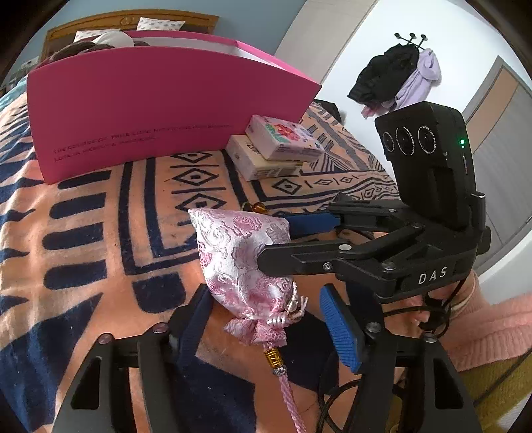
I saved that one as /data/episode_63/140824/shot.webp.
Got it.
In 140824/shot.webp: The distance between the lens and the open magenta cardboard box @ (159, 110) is 12 cm.
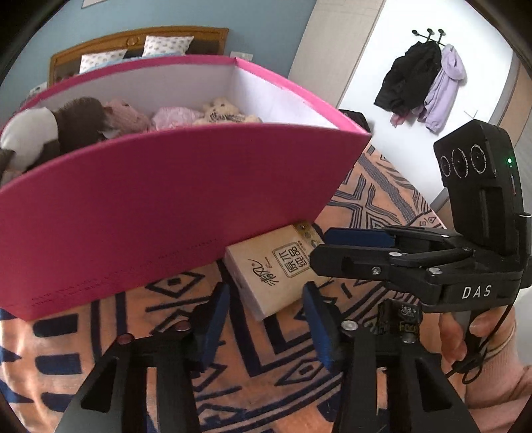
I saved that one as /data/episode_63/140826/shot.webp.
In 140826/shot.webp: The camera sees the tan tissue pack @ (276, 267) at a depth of 13 cm.
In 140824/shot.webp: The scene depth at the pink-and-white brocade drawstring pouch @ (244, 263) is 11 cm.
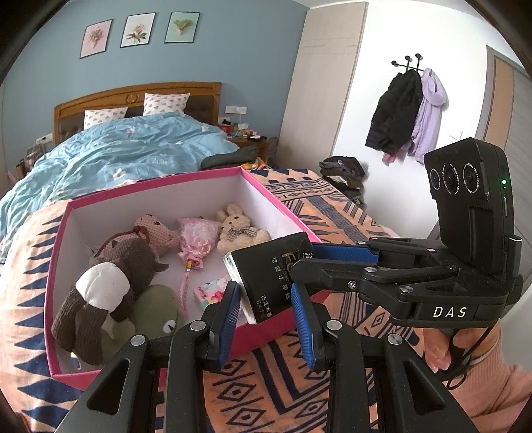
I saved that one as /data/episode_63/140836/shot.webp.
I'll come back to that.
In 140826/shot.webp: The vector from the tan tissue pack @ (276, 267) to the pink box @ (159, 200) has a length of 8 cm.
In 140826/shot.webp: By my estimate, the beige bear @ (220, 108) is 22 cm from the camera.
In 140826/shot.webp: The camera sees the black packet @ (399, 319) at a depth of 14 cm.
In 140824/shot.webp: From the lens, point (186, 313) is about 8 cm away.
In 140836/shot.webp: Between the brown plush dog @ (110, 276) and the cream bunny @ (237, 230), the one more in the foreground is the brown plush dog.
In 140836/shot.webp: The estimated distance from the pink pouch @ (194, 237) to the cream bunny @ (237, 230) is 7 cm.
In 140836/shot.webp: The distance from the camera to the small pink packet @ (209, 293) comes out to 23 cm.
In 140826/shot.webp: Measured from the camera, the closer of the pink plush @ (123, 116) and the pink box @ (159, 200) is the pink box.
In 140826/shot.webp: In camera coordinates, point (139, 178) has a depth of 6 cm.
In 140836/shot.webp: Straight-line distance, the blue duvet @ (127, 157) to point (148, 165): 17 cm.
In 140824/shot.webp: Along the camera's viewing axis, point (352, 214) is 16 cm out.
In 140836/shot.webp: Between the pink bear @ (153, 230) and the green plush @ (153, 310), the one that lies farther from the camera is the pink bear.
